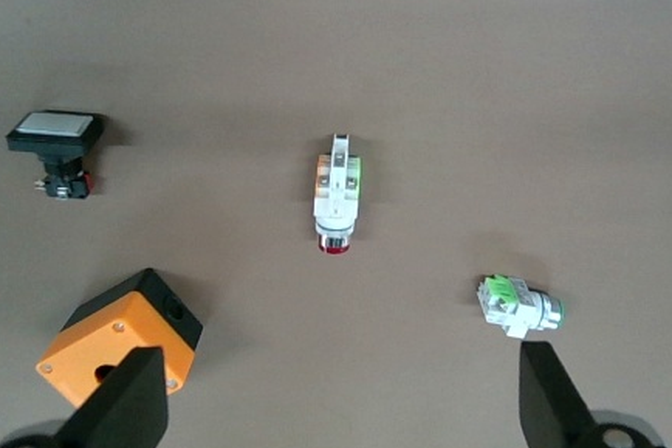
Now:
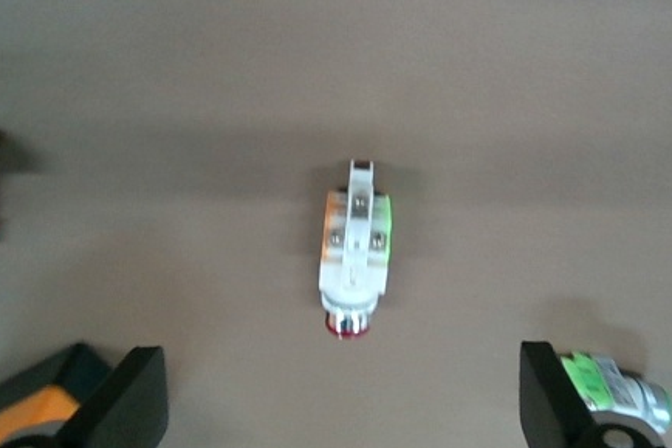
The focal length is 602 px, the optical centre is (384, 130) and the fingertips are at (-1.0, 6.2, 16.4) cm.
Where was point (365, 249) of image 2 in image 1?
[343, 187]
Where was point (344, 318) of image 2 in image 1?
[331, 238]
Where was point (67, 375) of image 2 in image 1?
[142, 287]
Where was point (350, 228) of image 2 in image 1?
[333, 173]
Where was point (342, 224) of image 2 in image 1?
[328, 171]
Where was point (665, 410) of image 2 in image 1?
[557, 313]
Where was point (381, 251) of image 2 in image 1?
[353, 189]
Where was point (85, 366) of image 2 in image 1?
[153, 283]
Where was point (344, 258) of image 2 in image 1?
[329, 194]
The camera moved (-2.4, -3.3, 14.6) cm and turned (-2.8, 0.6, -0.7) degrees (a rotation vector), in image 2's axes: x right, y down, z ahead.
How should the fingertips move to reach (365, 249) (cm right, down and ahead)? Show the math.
Same point in image 1: (343, 187)
Lens distortion: small
With the camera's turn undone = (343, 187) rotated by (2.8, -0.6, 0.7) degrees = (336, 157)
Shift in y = 157 - 249 = -92 px
Pixels from centre = 157 - 130 = 27 px
Depth = (focal length * move down - pixels from centre * move ahead) / shift = (602 * (-3.3) - 27 * 14.6) / (-92) = (-1986.6 - 394.2) / (-92) = -2380.8 / (-92) = 25.9 cm
Right of the camera = (x - centre x) * depth / focal length = (365 - 384) * 25.9 / 602 = -0.8 cm
Down from the camera = (y - centre y) * depth / focal length = (249 - 130) * 25.9 / 602 = 5.1 cm
From the fingertips = (right, down, depth) - fingertips = (-0.8, 5.1, 25.9) - (-1.0, 6.2, 16.4) = (0.2, -1.1, 9.5) cm
Between the fingers? no
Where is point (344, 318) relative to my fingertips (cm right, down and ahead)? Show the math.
Same point in image 1: (331, 238)
Lens distortion: small
With the camera's turn undone = (331, 238) rotated by (2.8, -0.6, 0.7) degrees = (324, 207)
Shift in y = 207 - 318 = -111 px
Pixels from centre = 207 - 130 = 77 px
Depth = (focal length * move down - pixels from centre * move ahead) / shift = (602 * (-3.3) - 77 * 14.6) / (-111) = (-1986.6 - 1124.2) / (-111) = -3110.8 / (-111) = 28.0 cm
Right of the camera = (x - centre x) * depth / focal length = (344 - 384) * 28.0 / 602 = -1.9 cm
Down from the camera = (y - centre y) * depth / focal length = (318 - 130) * 28.0 / 602 = 8.7 cm
From the fingertips = (right, down, depth) - fingertips = (-1.9, 8.7, 28.0) - (-1.0, 6.2, 16.4) = (-0.9, 2.5, 11.6) cm
Between the fingers? no
